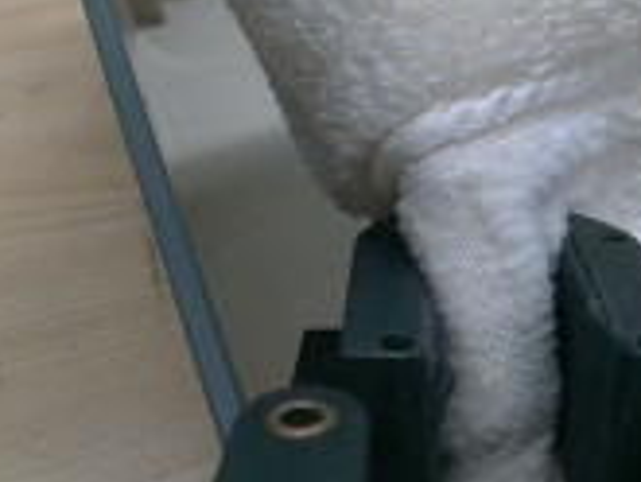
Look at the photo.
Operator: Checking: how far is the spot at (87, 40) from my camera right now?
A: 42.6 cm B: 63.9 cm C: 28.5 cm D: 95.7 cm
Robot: C: 28.5 cm
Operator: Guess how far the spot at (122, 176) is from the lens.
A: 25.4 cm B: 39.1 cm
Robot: A: 25.4 cm
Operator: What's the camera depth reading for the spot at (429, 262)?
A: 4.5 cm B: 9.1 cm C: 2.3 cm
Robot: B: 9.1 cm
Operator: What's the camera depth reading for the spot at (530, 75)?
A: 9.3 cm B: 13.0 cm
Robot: A: 9.3 cm
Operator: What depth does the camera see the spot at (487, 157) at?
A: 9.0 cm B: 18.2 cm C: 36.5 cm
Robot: A: 9.0 cm
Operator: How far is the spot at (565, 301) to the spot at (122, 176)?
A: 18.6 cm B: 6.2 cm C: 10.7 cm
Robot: A: 18.6 cm
